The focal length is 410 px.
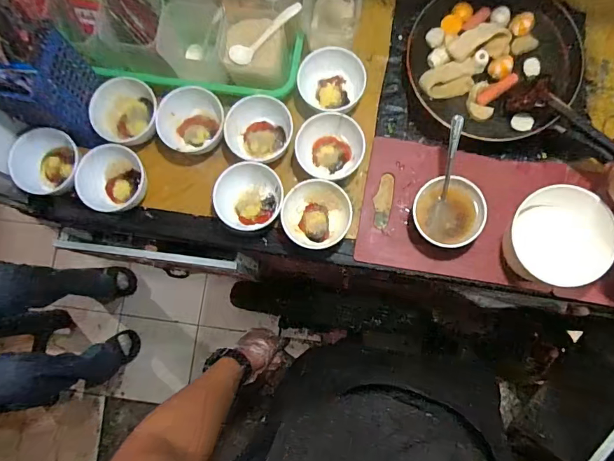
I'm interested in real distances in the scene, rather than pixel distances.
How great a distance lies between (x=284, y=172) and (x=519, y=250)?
0.336m

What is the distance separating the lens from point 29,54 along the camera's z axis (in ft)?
1.782

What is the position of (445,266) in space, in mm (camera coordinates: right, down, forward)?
(195, 52, 561)

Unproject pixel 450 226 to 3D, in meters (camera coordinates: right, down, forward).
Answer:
(0.197, -0.003, 0.553)

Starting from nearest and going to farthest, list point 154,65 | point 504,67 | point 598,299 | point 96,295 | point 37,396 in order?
point 598,299 < point 504,67 < point 154,65 < point 37,396 < point 96,295

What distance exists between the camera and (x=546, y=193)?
1.676ft

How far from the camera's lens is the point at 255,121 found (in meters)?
0.630

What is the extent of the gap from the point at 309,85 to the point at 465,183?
0.841ft

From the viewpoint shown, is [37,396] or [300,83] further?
[37,396]

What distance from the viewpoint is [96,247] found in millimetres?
665

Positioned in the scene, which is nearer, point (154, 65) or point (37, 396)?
point (154, 65)

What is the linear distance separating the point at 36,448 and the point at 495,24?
1.713 m

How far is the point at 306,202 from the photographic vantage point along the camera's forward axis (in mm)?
592

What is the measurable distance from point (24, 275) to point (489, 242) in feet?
4.271

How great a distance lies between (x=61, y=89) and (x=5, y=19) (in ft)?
0.267

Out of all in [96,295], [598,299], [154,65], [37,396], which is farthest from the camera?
[96,295]

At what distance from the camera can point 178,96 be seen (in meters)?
0.632

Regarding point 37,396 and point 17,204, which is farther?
point 37,396

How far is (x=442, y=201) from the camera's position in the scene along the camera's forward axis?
554 millimetres

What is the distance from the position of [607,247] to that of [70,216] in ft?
2.486

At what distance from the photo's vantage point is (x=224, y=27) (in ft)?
1.928

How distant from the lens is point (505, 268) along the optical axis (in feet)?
1.821

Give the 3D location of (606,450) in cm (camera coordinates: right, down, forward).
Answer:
(54.7, 40.1, 67.4)
